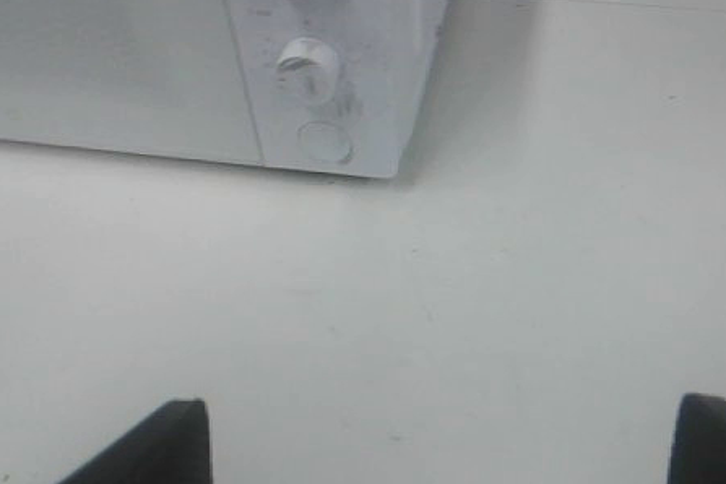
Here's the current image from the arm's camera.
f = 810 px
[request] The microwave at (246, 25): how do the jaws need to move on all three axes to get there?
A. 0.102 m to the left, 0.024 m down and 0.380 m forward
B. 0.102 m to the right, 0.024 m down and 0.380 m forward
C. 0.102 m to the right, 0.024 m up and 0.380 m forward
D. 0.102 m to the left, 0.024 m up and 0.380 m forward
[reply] D
